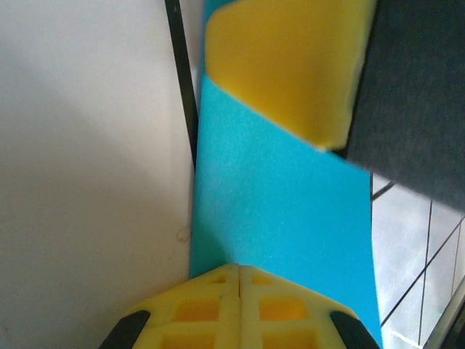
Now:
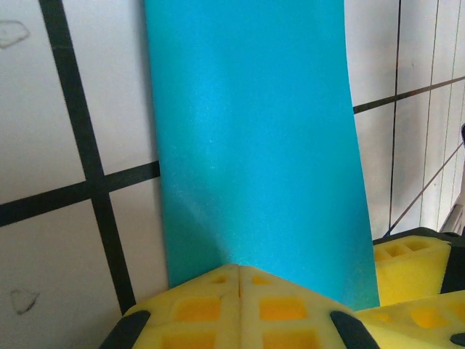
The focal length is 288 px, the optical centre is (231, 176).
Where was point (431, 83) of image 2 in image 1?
out of view
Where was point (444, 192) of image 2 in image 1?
out of view
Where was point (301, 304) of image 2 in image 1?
on the gripper
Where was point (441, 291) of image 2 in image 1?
out of view
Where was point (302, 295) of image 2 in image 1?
on the gripper
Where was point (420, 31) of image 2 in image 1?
hidden
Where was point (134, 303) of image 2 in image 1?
on the gripper
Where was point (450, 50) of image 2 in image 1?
out of view
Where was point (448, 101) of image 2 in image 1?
out of view
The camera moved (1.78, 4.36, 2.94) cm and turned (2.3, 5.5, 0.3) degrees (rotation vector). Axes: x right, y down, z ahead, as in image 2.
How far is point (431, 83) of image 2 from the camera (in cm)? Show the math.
In image 1: out of view, so can't triangulate
Estimated depth ≈ 26.0 cm
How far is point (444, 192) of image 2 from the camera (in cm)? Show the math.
In image 1: out of view, so can't triangulate
Estimated depth ≈ 38.3 cm
